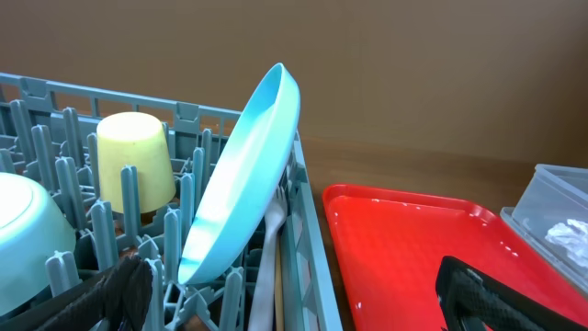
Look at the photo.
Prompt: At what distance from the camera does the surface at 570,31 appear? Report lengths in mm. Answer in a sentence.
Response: The camera is separated from the surface at 570,31 by 606 mm.

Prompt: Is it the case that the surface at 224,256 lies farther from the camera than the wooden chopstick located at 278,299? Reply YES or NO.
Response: NO

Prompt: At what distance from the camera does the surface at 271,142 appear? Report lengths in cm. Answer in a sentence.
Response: In camera coordinates, the surface at 271,142 has a depth of 16.8 cm.

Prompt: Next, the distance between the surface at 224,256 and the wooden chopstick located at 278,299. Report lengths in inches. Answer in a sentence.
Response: The wooden chopstick located at 278,299 lies at a distance from the surface at 224,256 of about 4.3 in.

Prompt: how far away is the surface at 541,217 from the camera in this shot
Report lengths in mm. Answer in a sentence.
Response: The camera is separated from the surface at 541,217 by 451 mm.

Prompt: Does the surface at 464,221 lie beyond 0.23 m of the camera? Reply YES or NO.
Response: YES

